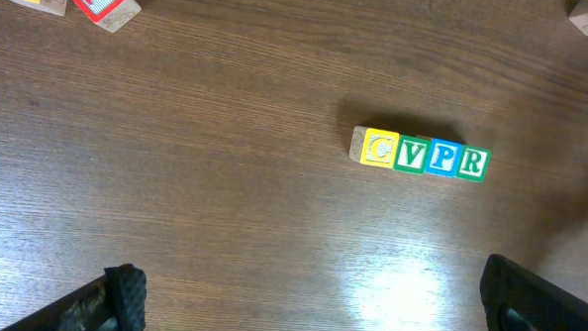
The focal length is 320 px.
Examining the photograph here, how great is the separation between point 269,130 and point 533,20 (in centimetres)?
27.1

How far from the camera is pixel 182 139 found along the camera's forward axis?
0.875 feet

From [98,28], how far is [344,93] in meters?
0.199

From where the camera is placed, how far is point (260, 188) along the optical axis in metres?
0.284

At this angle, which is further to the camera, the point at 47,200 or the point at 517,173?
the point at 517,173

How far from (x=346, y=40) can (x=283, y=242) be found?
0.615 feet

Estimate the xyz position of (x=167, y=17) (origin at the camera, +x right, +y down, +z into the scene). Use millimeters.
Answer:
(-97, -114, 249)

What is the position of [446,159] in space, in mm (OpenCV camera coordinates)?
(132, -6, 274)

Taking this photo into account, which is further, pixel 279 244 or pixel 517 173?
pixel 517 173

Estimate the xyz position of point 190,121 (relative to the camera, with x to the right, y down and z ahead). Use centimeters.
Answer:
(-8.4, -3.6, 26.5)

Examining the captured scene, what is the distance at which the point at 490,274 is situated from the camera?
8.7cm

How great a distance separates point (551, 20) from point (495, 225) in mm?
209

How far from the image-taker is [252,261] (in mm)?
295

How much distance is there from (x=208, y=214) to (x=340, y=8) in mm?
208

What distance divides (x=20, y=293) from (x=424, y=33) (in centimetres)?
40.8

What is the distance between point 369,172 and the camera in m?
0.298

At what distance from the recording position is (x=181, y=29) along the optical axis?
0.252 metres

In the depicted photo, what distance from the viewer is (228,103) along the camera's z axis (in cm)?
26.7

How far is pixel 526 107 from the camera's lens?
0.312 meters

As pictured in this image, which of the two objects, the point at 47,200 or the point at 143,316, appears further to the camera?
the point at 47,200

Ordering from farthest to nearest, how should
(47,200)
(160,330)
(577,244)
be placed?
(577,244), (160,330), (47,200)

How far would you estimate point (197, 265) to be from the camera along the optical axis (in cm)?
28.7

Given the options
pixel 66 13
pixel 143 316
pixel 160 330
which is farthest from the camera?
pixel 160 330
